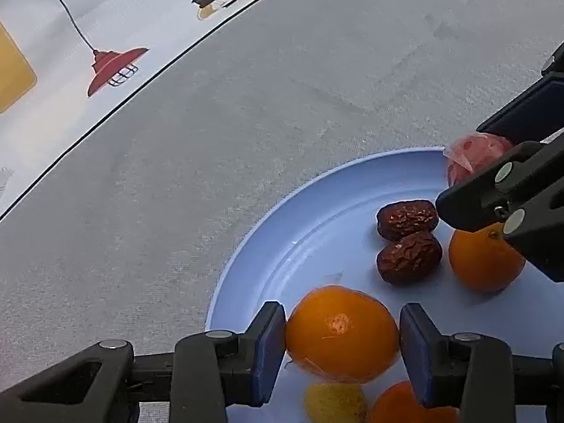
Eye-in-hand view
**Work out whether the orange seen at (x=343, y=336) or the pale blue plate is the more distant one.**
The pale blue plate

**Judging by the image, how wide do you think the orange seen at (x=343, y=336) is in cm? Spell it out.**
Four centimetres

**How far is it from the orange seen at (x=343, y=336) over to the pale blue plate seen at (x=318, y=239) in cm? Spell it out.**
Twelve centimetres

